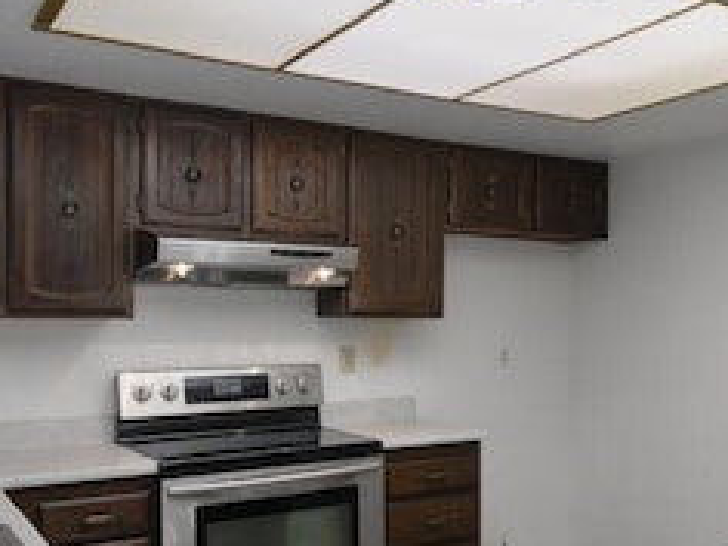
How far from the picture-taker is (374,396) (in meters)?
4.00

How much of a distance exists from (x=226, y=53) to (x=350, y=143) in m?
0.97

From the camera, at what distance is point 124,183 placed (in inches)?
129

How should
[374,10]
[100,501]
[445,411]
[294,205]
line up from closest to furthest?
[374,10] < [100,501] < [294,205] < [445,411]

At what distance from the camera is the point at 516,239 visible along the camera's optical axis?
169 inches

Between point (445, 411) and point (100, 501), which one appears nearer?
point (100, 501)

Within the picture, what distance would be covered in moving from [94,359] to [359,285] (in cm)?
99

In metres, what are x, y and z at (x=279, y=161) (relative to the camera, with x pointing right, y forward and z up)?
(-0.28, 3.48, 0.41)

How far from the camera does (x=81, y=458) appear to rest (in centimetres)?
316

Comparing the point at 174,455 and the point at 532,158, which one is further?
the point at 532,158

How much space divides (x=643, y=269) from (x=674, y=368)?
1.66 ft

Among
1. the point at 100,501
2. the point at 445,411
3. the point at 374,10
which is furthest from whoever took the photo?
the point at 445,411

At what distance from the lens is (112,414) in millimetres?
3522

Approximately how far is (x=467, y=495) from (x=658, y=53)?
1.92 meters

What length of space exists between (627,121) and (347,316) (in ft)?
4.62

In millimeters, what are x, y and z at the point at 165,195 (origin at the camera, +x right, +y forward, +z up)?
(-647, 3312, 259)

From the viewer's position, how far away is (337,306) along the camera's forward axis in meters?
3.74

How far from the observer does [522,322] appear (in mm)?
4346

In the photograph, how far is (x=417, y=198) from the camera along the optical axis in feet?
12.3

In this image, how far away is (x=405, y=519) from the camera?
3.40 metres

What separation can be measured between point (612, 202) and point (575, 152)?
15.0 inches

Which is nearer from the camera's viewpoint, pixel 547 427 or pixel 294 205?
pixel 294 205

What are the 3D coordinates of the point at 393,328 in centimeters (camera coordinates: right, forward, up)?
(16, 404, -26)
